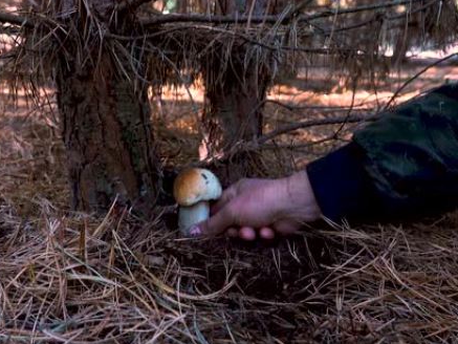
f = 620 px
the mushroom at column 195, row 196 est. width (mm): 55
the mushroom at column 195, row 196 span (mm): 85
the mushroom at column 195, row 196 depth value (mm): 771
